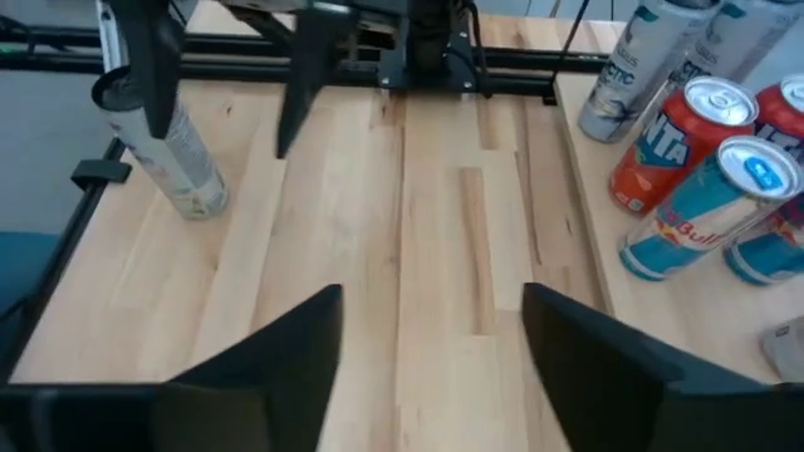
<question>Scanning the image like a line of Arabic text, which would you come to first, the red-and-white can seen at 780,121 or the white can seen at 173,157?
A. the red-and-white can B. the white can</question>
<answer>A</answer>
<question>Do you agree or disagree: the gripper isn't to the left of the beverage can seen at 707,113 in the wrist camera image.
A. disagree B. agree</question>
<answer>A</answer>
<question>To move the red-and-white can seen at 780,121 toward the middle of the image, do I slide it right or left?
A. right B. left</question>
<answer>B</answer>
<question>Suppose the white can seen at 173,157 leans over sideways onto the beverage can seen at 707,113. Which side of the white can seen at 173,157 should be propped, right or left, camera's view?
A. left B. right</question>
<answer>B</answer>
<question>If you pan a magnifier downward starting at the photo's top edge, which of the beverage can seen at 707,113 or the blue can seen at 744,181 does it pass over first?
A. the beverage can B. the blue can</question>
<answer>A</answer>
